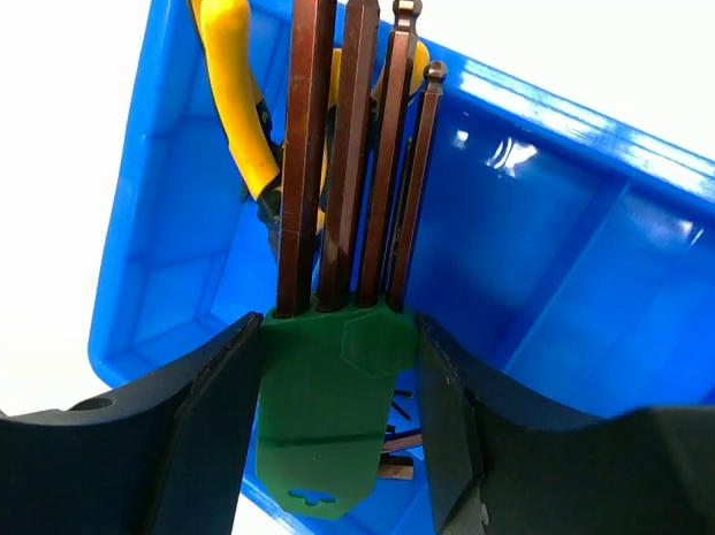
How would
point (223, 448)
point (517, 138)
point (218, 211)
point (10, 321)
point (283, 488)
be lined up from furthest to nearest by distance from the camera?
point (10, 321)
point (218, 211)
point (517, 138)
point (283, 488)
point (223, 448)

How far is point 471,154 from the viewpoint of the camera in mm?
204

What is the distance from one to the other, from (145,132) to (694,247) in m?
0.224

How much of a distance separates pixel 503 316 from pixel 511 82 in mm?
117

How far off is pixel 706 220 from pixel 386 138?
0.137 m

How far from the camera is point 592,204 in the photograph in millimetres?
187

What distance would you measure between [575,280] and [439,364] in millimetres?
120

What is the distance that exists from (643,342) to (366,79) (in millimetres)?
165

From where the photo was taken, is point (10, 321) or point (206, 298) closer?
point (206, 298)

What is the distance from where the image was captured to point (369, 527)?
0.655 feet

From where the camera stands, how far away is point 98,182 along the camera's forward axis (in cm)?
31.6

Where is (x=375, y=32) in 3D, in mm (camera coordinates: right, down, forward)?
(5, -57, 110)

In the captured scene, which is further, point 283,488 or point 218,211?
point 218,211

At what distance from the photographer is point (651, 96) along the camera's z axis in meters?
0.175

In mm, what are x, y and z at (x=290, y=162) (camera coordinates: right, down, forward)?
(-18, -28, 119)

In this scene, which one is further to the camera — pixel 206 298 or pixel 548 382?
pixel 206 298

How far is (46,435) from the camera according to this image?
0.045 m

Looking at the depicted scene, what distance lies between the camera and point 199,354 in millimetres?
104

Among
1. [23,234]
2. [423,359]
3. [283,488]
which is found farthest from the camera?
[23,234]

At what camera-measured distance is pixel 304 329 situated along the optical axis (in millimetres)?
132

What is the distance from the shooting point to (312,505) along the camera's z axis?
15.9cm

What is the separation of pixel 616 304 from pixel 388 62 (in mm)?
146

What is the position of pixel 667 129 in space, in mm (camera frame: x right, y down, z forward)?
(121, -54, 175)
